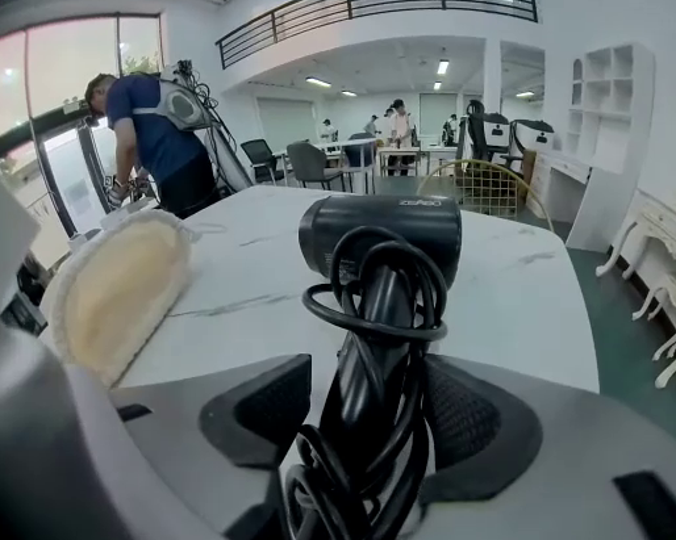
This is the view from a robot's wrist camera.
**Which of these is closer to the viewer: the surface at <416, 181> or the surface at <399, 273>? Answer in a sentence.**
That would be the surface at <399, 273>.

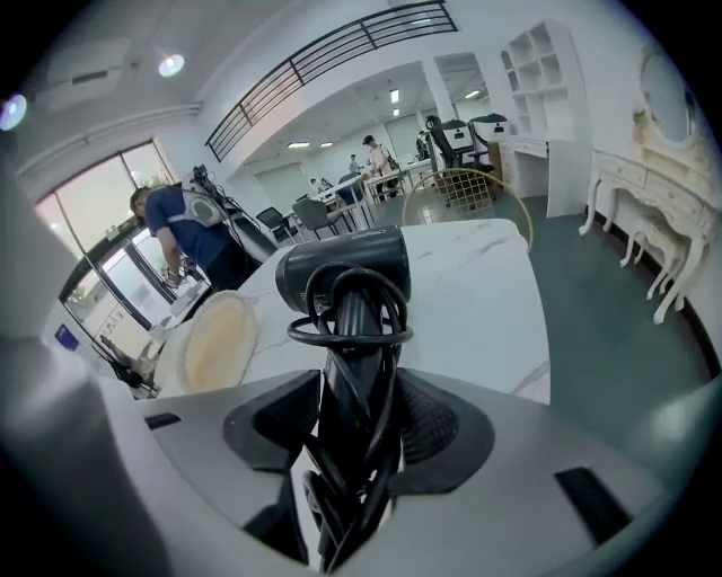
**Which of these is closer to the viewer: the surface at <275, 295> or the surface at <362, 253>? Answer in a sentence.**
That would be the surface at <362, 253>.

